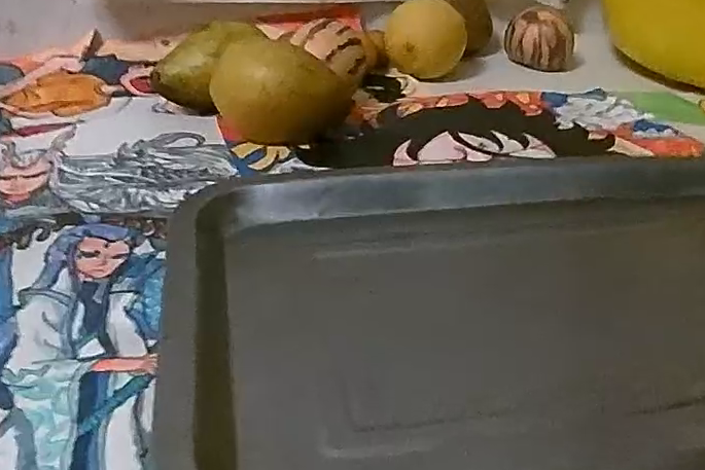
(1) If this image were projected onto a thin translucent screen, which side of the yellow round fruit located at 422,32 would the brown fruit located at 274,93 seem to be on, left or right, to someone standing beside the projector?
Solution: left
(2) Which side edge of the image, left or right, would the yellow bowl located at 702,28 reach if pushed sideways along the longest route out?
Solution: left
(3) If I poke the left side of the brown fruit located at 274,93, as seen in the image, does it move closer to the yellow round fruit located at 422,32?
Solution: yes
